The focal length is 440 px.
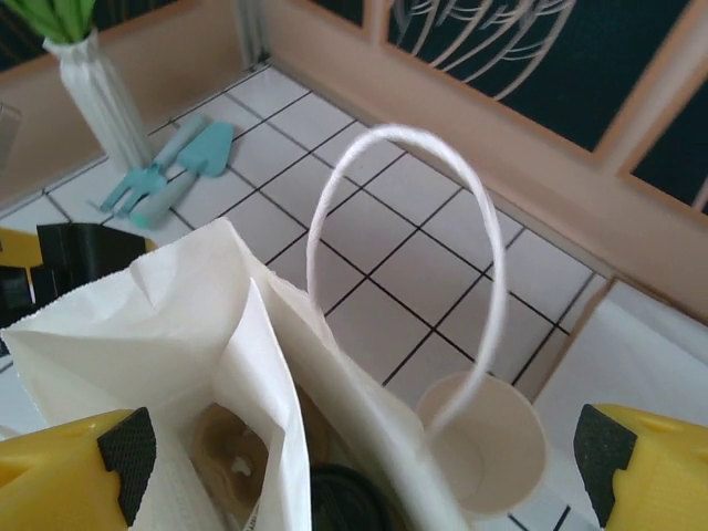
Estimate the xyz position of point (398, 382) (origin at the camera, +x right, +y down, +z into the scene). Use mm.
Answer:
(47, 117, 456)

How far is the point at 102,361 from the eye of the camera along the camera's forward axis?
224 mm

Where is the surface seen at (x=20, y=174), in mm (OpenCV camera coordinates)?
(-460, -132, 597)

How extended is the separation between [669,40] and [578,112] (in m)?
0.10

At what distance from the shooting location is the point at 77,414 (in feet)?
0.70

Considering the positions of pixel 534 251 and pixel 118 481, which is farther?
pixel 534 251

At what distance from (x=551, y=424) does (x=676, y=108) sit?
12.36 inches

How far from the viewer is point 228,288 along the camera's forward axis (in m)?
0.24

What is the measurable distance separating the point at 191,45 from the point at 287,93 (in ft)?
0.56

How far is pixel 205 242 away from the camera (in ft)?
0.73

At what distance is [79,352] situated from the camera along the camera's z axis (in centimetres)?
21.0

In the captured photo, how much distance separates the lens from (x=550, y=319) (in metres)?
0.50

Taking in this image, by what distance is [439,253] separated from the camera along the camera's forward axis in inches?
21.39

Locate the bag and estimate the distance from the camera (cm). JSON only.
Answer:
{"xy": [167, 321], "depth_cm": 23.2}

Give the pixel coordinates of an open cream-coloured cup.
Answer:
(487, 454)

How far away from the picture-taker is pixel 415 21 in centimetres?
53.9

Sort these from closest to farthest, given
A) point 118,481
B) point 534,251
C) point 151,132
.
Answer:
point 118,481
point 534,251
point 151,132

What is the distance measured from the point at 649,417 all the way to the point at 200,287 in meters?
0.20

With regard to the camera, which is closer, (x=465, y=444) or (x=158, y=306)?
(x=158, y=306)

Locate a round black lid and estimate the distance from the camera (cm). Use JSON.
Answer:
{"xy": [352, 503], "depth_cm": 28.4}
